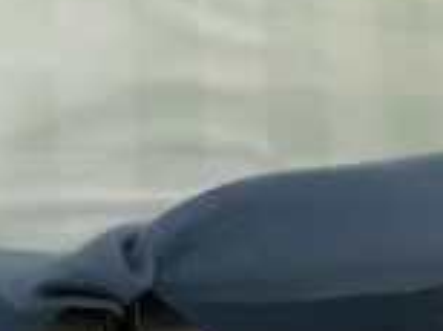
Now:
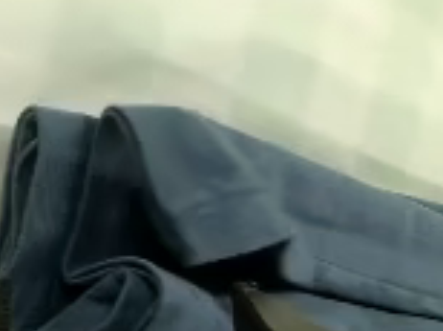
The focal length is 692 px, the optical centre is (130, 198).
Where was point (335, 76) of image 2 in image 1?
[226, 85]
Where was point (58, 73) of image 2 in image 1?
out of view
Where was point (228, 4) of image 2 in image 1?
[109, 64]
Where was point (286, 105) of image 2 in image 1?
[185, 120]
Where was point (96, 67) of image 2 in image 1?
[13, 139]
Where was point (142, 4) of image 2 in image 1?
[37, 87]
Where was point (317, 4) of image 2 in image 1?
[191, 38]
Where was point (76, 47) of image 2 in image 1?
out of view
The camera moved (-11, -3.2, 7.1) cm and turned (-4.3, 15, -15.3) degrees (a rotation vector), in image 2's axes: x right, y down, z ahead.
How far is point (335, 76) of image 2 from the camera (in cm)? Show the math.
Same point in image 1: (226, 85)
Lens distortion: small
With the camera's turn undone = (226, 85) rotated by (4.3, -15, 15.3) degrees = (80, 38)
Shift in x = 80 - 335 = -255 px
Pixels from centre = 80 - 130 = -50 px
Depth = (focal length * move right - pixels from centre * move ahead) / shift = (692 * (-11) - (-50) * 7.1) / (-255) = (-7612 - (-355)) / (-255) = -7257 / (-255) = 28.5 cm
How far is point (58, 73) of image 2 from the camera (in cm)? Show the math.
Same point in image 1: out of view, so can't triangulate
Depth by eye: about 21.1 cm
